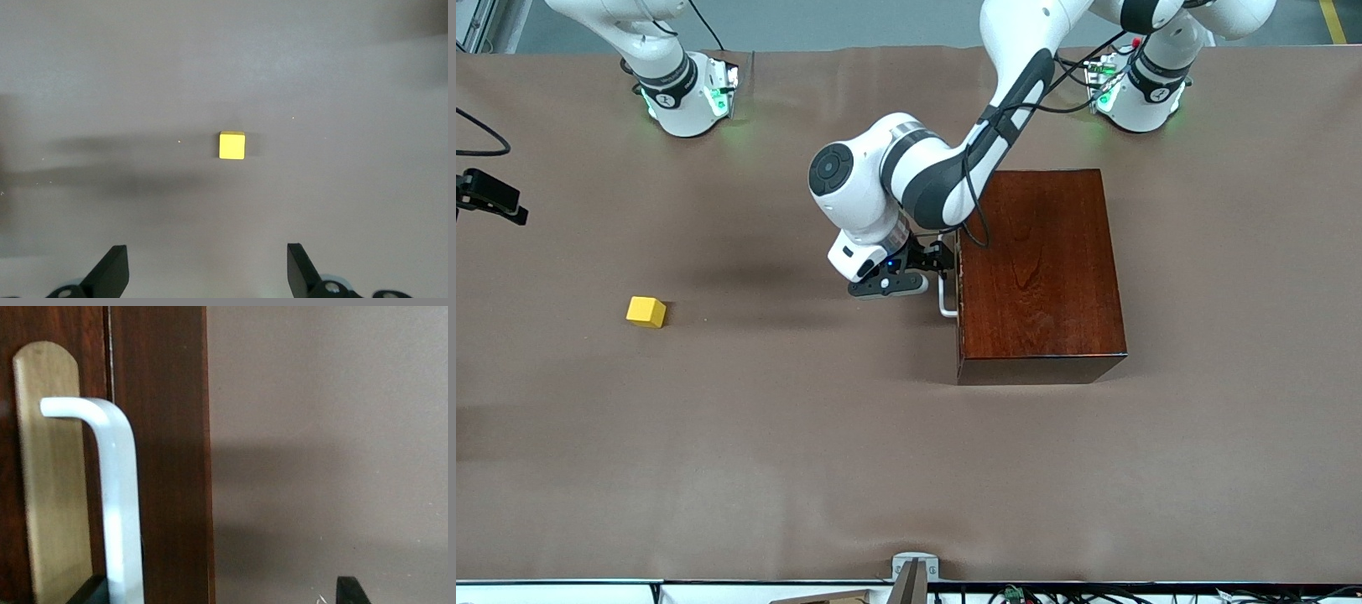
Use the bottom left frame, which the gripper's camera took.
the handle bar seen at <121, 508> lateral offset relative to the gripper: 3.3 cm to the left
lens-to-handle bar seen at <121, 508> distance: 13.2 cm
